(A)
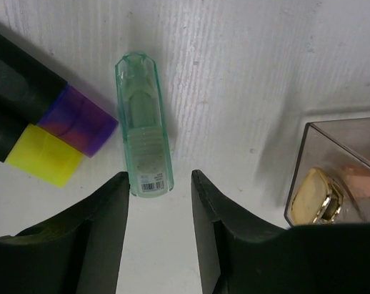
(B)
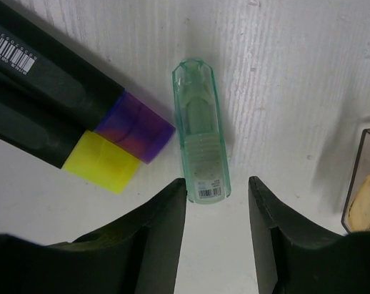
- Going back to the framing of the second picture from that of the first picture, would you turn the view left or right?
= left
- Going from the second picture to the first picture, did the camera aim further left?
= no
